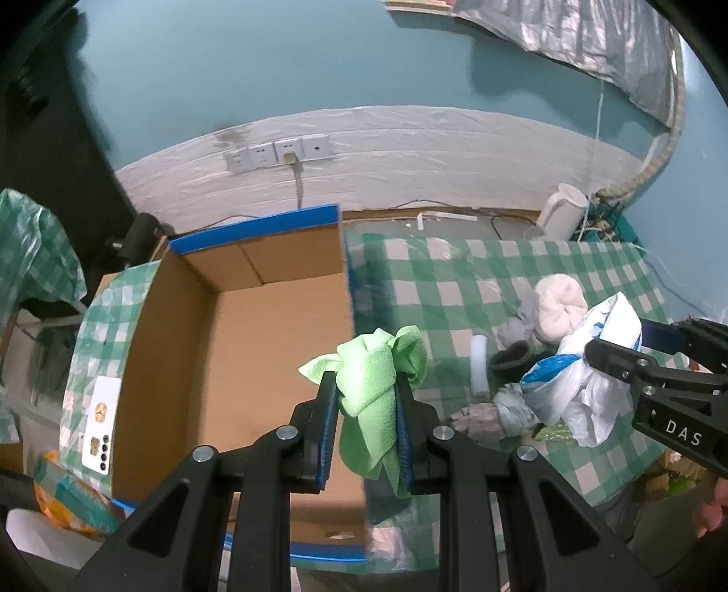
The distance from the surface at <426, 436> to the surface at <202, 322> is 36.3 centimetres.
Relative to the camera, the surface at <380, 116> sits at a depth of 64.9 centimetres.
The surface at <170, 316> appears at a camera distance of 27.8 centimetres.
